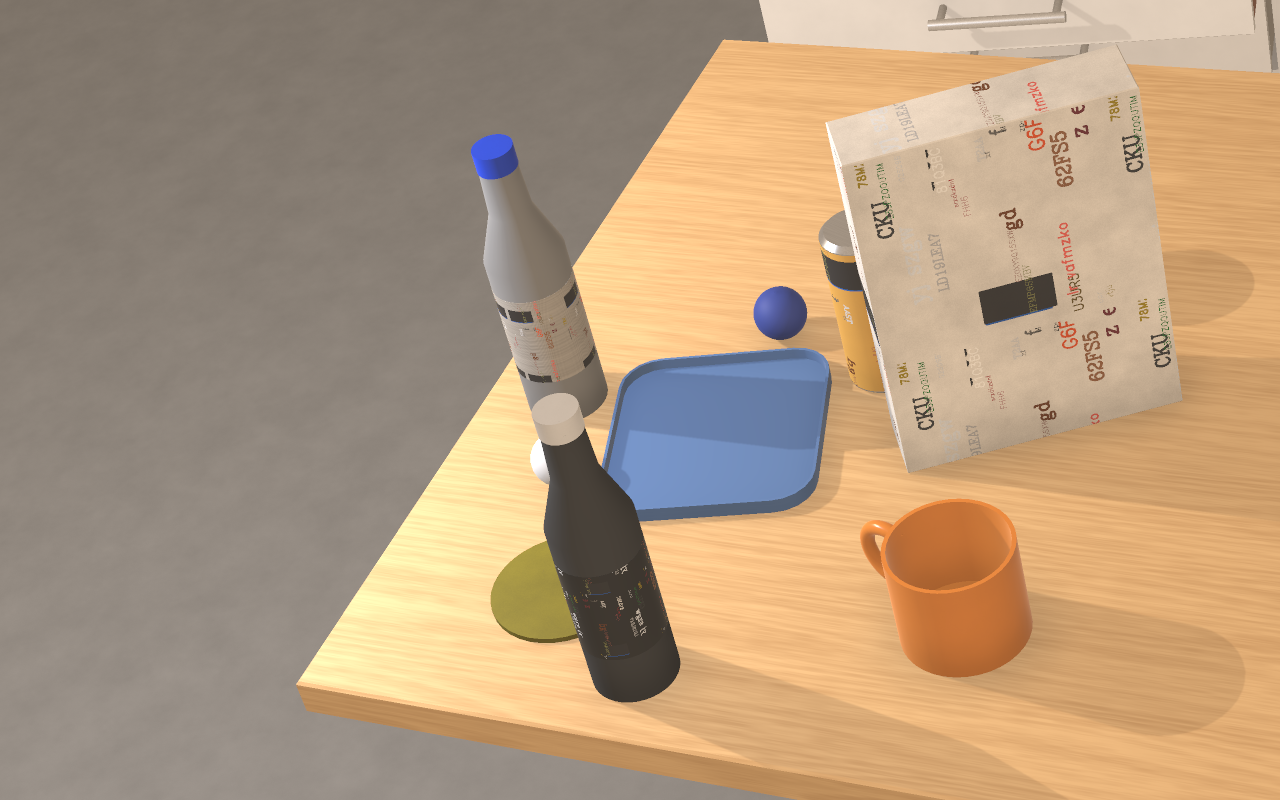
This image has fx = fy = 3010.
**Question:** Please work out how wide the ball at (780, 313) is. Reply in plain English.
**Answer:** Around 0.04 m, I'd say.

**Question:** Width across the bottle at (602, 562), please. Reply in plain English.
**Answer:** About 0.06 m, judging by the image.

**Question:** Estimate depth: the ball at (780, 313). Reply in plain English.
**Answer:** I'd estimate 2.21 m.

**Question:** For this image, determine the depth of the bottle at (602, 562). Reply in plain English.
**Answer:** Roughly 1.90 m.

**Question:** Looking at this photo, what's the depth of the tray at (720, 433)? Reply in plain English.
**Answer:** Roughly 2.16 m.

